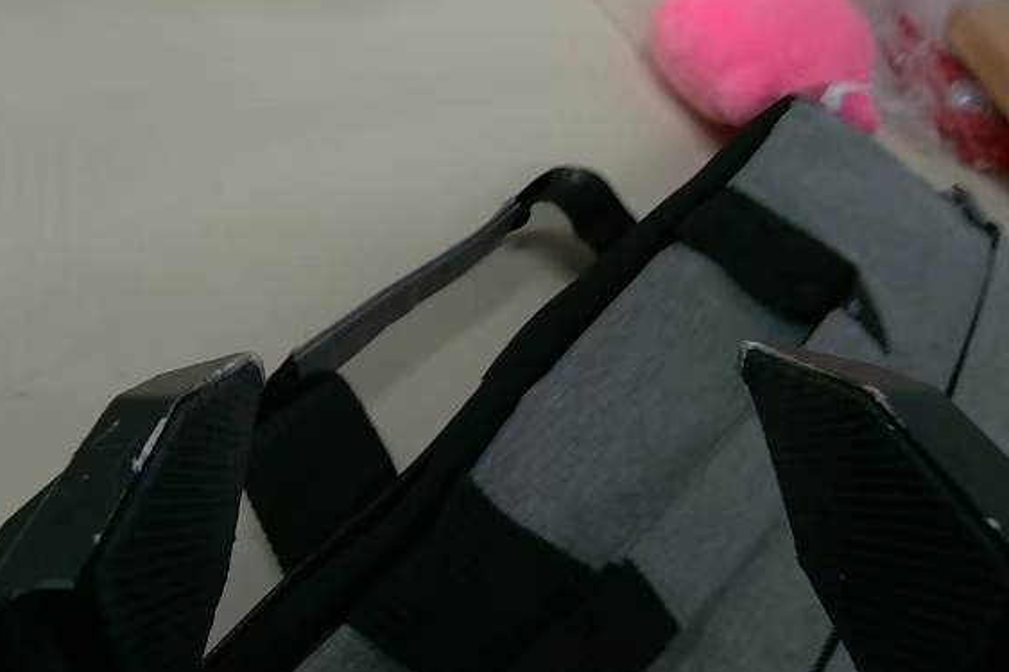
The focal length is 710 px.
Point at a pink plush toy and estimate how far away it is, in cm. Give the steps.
Location: (748, 36)
Edges: (652, 41), (874, 49)
Apparent size = sqrt((874 - 652)**2 + (49 - 41)**2) = 222 px
True size ~ 9.4 cm
Depth = focal length * true size / apparent size = 710 * 9.4 / 222 = 30.1 cm
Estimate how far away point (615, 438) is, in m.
0.158
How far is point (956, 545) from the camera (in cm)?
6.1
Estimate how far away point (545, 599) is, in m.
0.132
